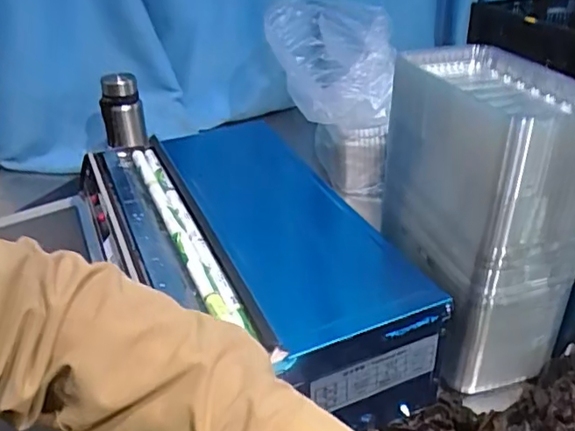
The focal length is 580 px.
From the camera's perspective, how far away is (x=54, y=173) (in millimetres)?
1136

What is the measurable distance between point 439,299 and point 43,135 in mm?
914

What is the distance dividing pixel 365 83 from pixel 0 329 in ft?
2.688

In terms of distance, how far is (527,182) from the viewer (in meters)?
0.529

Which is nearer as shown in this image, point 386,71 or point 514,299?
point 514,299

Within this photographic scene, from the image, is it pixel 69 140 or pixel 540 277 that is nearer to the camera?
pixel 540 277

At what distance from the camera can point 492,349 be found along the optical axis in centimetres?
61.9

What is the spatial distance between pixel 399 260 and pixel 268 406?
0.404 meters

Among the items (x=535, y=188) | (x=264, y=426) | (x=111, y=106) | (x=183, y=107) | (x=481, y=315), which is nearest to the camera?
(x=264, y=426)

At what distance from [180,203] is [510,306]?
39.9cm

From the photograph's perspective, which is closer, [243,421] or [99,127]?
[243,421]

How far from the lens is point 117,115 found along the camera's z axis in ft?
3.691

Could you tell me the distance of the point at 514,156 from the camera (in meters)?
0.523

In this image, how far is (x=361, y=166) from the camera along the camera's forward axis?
1.047 meters

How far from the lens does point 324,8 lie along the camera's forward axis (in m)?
1.245

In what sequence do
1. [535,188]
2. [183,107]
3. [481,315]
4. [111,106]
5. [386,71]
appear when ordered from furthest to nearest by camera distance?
[183,107], [111,106], [386,71], [481,315], [535,188]

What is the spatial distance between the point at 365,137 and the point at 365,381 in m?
0.586

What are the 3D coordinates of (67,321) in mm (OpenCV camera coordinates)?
(-122, 58, 325)

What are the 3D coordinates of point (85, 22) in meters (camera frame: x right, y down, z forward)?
(-0.374, -0.358, 1.086)

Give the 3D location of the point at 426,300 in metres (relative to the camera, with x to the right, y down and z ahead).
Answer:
(0.134, 0.082, 0.553)

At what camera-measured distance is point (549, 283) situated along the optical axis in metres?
0.579

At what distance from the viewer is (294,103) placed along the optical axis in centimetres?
133.1

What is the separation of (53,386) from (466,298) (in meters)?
0.401
